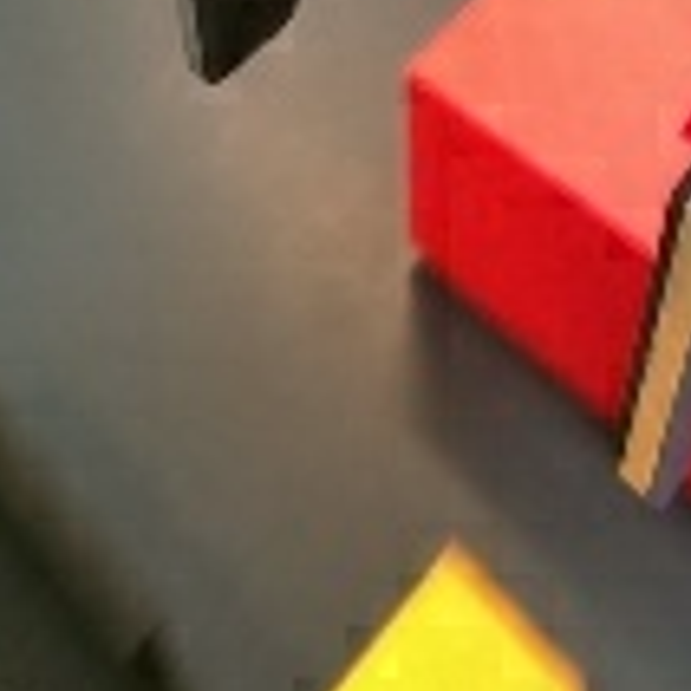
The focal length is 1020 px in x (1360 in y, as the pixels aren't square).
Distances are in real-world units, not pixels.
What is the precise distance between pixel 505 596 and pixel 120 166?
0.17m

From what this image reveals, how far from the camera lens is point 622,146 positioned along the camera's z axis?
0.25 meters

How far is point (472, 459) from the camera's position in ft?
0.89

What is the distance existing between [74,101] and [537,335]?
17.2cm

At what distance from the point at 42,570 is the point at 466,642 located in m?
0.10

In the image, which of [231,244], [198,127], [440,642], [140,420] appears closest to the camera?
[440,642]

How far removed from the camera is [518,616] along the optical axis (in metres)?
0.25

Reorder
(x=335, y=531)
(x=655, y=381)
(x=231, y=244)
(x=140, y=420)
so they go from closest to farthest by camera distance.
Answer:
(x=655, y=381)
(x=335, y=531)
(x=140, y=420)
(x=231, y=244)

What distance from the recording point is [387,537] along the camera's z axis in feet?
0.86

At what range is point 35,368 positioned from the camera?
0.29m

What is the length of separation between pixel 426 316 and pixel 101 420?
95mm

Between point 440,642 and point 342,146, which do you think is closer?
point 440,642

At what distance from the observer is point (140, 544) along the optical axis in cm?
26.4

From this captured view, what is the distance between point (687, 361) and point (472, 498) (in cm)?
14.8

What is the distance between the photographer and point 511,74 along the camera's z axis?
0.858 feet

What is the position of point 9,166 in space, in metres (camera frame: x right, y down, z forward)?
(-0.109, -0.043, 0.335)

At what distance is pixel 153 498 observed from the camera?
0.27 m

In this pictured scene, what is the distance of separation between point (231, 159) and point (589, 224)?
13.2cm

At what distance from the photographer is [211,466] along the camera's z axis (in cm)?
27.5

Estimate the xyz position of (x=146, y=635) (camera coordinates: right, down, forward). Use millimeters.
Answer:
(-39, 43, 198)

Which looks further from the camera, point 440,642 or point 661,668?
point 661,668

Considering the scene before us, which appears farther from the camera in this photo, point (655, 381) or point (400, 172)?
point (400, 172)

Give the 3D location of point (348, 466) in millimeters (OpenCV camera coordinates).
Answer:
(1, 24, 272)
